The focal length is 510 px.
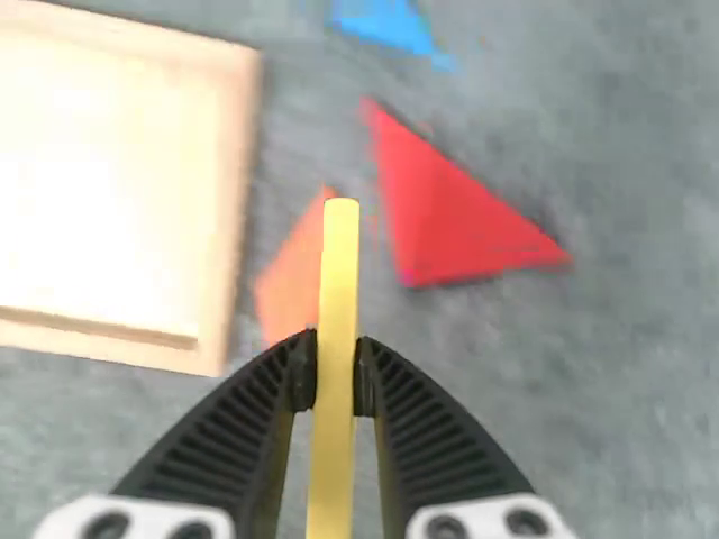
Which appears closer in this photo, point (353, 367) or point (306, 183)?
point (353, 367)

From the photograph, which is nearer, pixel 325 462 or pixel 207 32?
pixel 325 462

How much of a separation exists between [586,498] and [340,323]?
0.172 m

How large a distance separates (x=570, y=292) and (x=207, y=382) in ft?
0.511

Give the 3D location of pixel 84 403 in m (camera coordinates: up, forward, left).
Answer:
(-0.058, 0.210, 0.111)

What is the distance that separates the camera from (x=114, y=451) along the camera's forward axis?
21.4 cm

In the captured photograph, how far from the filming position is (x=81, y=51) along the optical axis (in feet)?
0.608

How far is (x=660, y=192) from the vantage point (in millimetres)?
209

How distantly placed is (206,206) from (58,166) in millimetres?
56

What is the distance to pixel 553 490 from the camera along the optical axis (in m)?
0.228

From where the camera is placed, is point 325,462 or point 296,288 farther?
point 296,288

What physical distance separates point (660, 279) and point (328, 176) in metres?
0.145

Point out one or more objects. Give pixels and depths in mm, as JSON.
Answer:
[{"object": "red triangle", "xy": [455, 219], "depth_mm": 205}]

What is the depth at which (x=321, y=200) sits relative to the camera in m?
0.203

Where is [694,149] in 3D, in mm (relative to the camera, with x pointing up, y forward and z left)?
(46, 206, -137)

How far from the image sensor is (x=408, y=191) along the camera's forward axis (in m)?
0.203

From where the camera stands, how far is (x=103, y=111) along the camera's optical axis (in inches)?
7.44

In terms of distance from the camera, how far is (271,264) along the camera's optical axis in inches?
8.06
